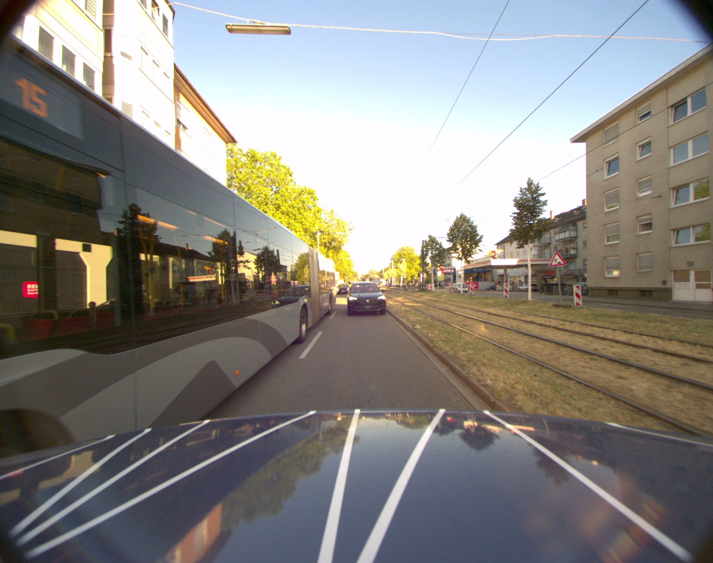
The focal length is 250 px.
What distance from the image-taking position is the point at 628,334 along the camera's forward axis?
748 centimetres

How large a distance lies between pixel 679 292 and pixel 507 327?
1732 centimetres

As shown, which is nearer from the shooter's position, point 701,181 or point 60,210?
point 60,210

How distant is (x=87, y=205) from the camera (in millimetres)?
1532

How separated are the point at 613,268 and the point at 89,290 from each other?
95.4 feet

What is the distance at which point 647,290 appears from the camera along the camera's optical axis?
58.9 feet

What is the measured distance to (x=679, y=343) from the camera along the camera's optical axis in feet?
20.7

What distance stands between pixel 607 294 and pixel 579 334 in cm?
1938

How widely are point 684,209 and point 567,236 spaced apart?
95.9 ft

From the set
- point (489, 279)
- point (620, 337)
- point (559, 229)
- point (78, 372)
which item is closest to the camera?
point (78, 372)

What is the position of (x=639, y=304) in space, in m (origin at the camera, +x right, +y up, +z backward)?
(18.13, -1.31, -16.14)

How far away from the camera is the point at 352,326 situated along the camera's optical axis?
32.2 ft

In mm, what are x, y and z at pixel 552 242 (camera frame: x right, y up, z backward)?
(35946, 7703, -46297)

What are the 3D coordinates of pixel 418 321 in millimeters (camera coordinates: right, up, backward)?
(2377, -1455, -9763)

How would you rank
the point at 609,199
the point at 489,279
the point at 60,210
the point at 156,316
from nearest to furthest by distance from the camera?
the point at 60,210
the point at 156,316
the point at 609,199
the point at 489,279

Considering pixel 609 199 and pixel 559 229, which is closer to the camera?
pixel 609 199

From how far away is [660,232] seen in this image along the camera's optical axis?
17008mm

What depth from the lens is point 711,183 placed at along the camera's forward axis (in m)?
14.5

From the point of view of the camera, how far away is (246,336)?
342 centimetres

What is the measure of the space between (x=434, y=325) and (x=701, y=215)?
63.6ft

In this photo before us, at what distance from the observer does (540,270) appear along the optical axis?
49.2m

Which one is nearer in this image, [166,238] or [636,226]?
[166,238]

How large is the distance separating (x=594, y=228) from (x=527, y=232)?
12.5 metres
